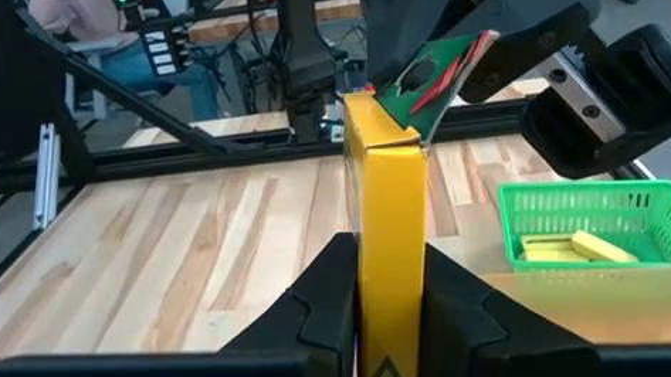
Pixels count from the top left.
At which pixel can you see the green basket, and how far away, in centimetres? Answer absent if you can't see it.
(599, 217), 43 cm

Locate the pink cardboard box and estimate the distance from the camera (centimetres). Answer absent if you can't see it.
absent

